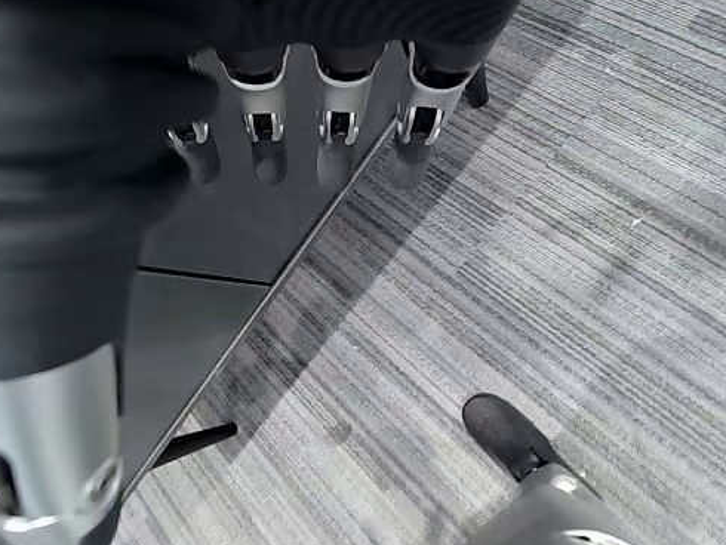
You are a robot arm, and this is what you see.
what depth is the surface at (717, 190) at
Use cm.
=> 56.9 cm
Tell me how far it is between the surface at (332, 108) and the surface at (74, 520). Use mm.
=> 133 mm
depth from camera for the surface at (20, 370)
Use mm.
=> 55 mm
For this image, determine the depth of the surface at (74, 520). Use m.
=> 0.070 m
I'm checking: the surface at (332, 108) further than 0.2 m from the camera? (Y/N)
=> N
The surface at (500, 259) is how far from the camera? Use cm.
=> 62.5 cm
